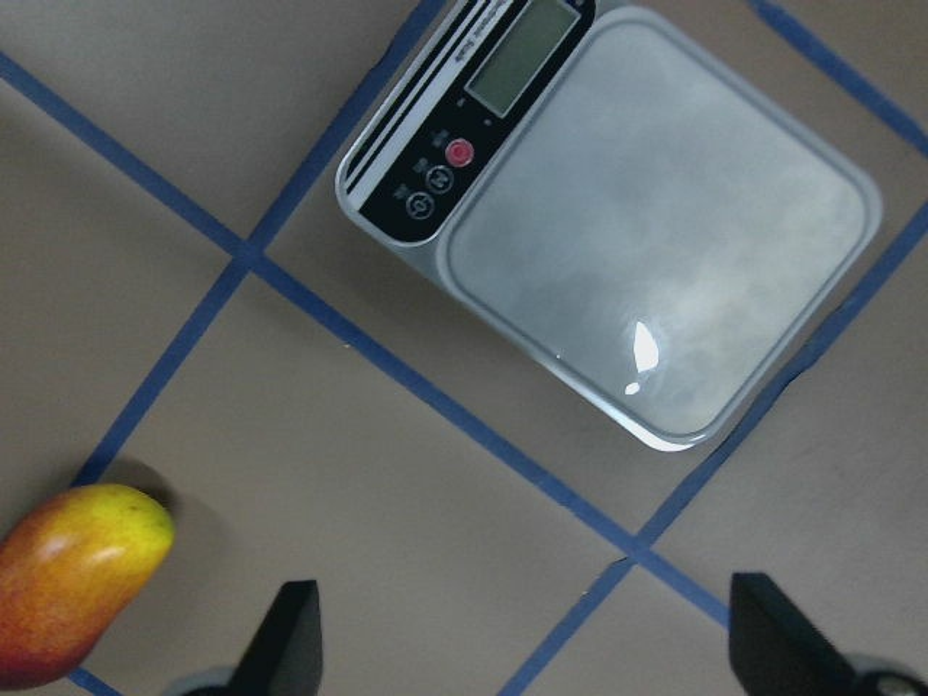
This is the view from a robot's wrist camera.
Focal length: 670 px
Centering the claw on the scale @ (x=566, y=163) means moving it 27 millimetres to the right and 121 millimetres up.
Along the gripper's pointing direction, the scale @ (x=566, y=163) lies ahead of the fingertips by 133 millimetres.
